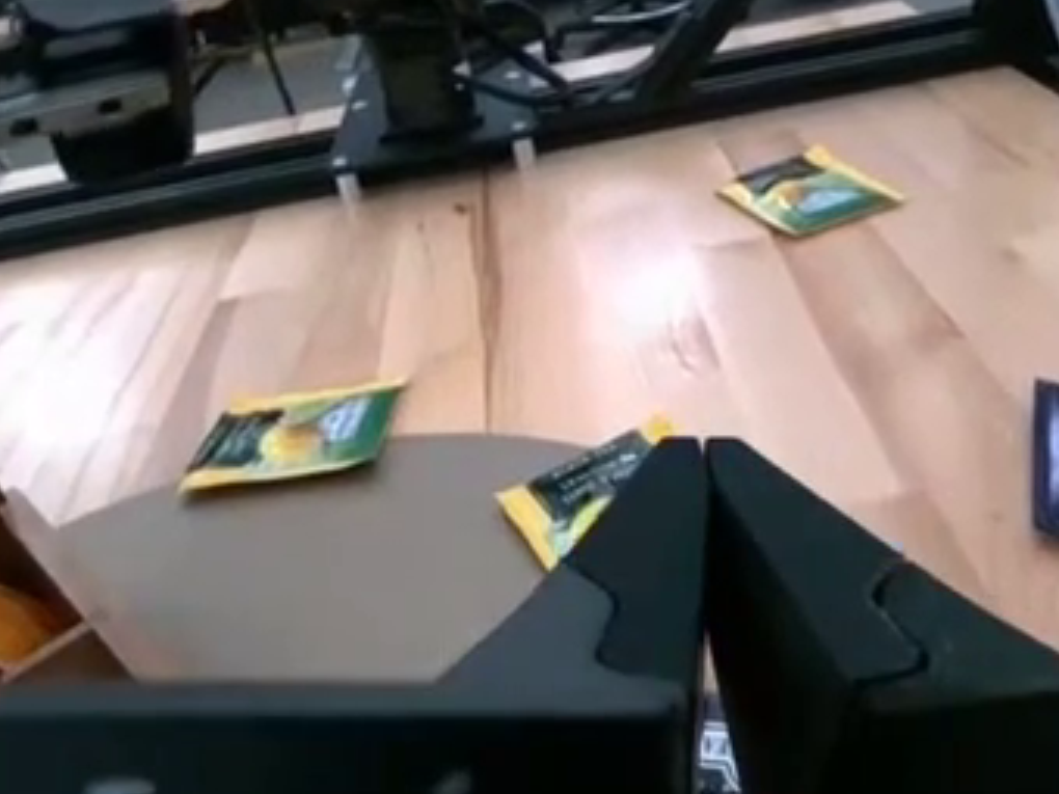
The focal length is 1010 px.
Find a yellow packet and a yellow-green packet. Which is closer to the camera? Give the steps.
Yellow packet: at (552, 505), depth ≈ 32.7 cm
Yellow-green packet: at (297, 434), depth ≈ 38.3 cm
Compare the depths: 32.7 < 38.3
Answer: yellow packet
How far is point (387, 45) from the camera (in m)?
0.586
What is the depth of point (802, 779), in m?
0.069
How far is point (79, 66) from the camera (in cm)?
24.8
